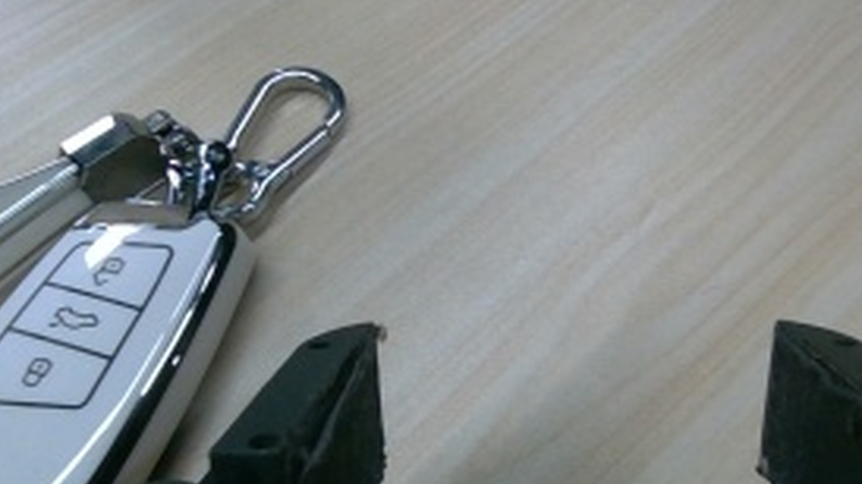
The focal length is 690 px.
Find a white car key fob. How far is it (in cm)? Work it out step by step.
Location: (67, 369)
Edge pixels: (0, 308), (172, 429)
Size in the image = sqrt((172 - 0)^2 + (429 - 308)^2) = 210 px
Real size: about 3.9 cm
Depth = focal length * real size / size in the image = 690 * 3.9 / 210 = 12.8 cm
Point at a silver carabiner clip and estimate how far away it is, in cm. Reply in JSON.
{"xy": [281, 121], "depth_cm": 16.3}
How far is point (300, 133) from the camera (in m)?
0.16
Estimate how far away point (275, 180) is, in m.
0.15
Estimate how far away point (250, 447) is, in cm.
6.7
